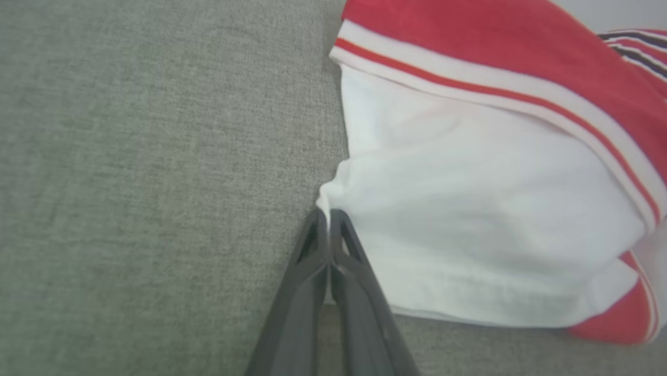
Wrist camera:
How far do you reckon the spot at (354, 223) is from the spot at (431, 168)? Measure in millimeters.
Around 35 mm.
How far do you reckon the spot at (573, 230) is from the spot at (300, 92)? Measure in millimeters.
Around 116 mm.
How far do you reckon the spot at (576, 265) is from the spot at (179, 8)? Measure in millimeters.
Around 190 mm.
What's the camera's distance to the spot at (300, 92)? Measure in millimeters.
Depth: 126 mm.
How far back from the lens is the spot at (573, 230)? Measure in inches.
Depth: 4.2 in.
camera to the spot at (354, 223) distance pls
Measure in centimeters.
10.3 cm or so.
